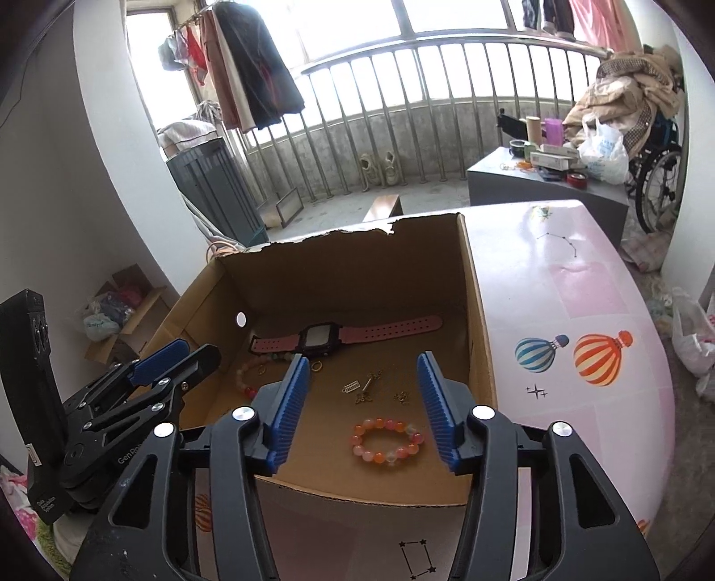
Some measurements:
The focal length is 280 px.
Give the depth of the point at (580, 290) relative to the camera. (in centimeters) 25.1 centimeters
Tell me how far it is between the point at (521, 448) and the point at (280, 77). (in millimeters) 1840 millimeters
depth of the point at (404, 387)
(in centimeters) 23.8 centimeters
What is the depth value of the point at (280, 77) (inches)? 47.2 inches
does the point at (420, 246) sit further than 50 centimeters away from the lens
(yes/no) no
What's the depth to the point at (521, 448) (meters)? 0.062 meters
